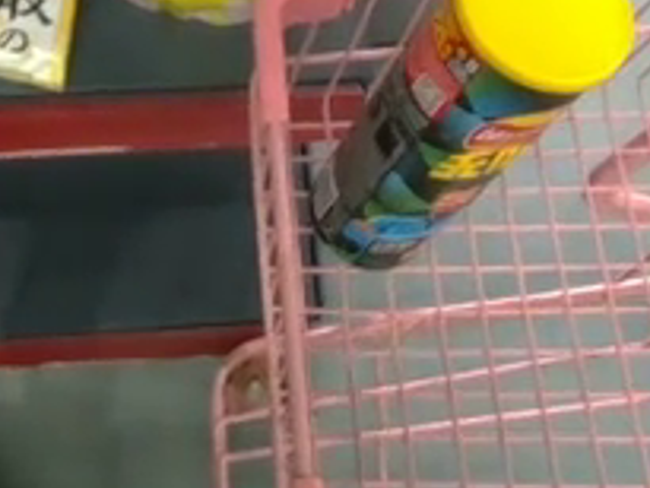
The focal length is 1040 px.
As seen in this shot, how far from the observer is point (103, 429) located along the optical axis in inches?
43.18

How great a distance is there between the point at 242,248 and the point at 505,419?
0.32m

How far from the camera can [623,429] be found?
1.14 meters

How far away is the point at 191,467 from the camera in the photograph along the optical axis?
3.595ft

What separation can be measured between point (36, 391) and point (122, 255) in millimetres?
186

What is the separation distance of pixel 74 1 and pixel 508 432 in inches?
26.65

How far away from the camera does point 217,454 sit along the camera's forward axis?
3.215ft

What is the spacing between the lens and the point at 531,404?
1129 millimetres

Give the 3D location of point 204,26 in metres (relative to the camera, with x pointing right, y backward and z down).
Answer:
(-0.083, -0.684, -0.144)

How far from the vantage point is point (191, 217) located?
3.447 ft

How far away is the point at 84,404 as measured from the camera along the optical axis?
110.0cm

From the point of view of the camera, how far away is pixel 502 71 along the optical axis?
0.35 m

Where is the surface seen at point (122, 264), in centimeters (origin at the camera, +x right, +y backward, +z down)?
(-20.6, -103.3, 2.2)

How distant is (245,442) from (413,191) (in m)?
0.67

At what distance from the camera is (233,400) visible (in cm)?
100.7

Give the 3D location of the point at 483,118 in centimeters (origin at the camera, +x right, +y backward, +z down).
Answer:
(5.6, -38.4, -4.6)
